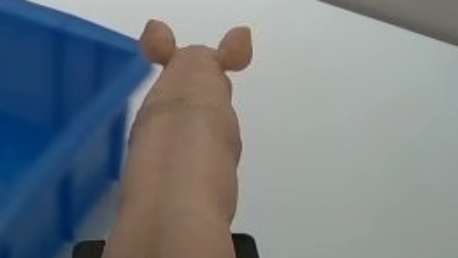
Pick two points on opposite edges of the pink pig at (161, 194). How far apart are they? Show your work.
True size ≈ 2.7 cm
Edge pixels: (120, 191), (235, 202)
Apparent size = sqrt((235 - 120)^2 + (202 - 191)^2) = 116 px
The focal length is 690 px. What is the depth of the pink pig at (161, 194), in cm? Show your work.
Depth = focal length * true size / apparent size = 690 * 2.7 / 116 = 16.1 cm
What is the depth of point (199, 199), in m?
0.158
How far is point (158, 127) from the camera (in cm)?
17.2
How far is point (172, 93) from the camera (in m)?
0.178
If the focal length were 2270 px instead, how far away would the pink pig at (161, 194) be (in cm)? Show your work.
Depth = focal length * true size / apparent size = 2270 * 2.7 / 116 = 52.8 cm
